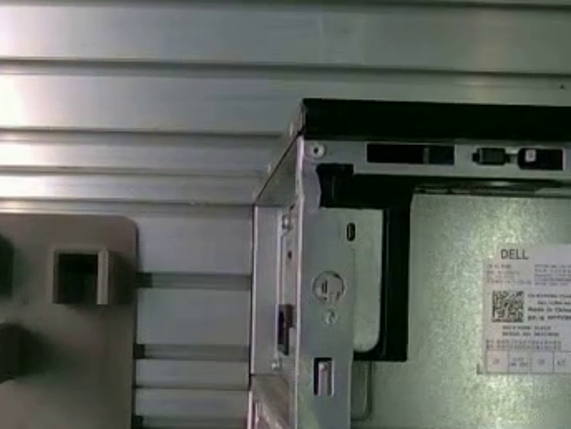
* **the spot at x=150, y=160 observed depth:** 37.0 cm
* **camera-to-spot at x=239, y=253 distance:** 36.9 cm
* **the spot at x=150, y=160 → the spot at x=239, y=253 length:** 7.3 cm
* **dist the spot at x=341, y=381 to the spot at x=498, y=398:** 5.6 cm
